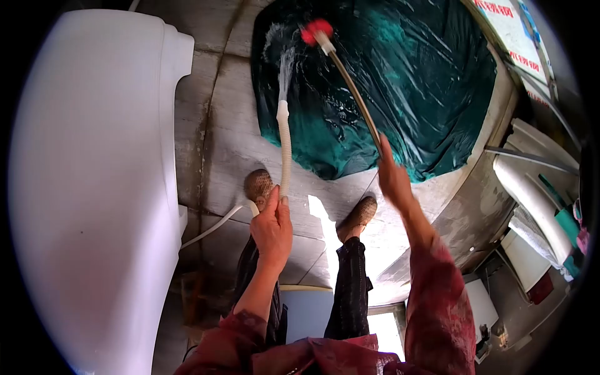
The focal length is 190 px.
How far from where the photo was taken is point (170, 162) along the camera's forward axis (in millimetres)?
421

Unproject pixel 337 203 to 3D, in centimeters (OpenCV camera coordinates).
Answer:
(13.6, 7.2, 70.7)

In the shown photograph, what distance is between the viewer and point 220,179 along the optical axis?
629mm

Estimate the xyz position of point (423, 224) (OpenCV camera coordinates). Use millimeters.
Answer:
(213, 70, 282)

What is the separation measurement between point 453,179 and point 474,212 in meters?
0.453

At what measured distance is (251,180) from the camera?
60.7 centimetres

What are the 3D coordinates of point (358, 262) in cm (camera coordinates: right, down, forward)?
(19.7, 27.3, 60.5)

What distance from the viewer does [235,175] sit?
2.031 feet

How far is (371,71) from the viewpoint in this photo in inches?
17.39

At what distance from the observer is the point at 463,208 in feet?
2.574

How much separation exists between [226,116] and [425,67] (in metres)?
0.637

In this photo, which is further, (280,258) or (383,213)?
(383,213)

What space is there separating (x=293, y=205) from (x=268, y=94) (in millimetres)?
398

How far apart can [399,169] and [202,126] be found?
0.553 meters

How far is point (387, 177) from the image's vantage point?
14.57 inches

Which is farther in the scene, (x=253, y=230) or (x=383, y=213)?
(x=383, y=213)

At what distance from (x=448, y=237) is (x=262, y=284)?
1.238m

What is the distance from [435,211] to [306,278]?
778mm

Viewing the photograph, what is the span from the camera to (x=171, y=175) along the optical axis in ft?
1.456

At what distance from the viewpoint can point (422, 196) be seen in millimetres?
713
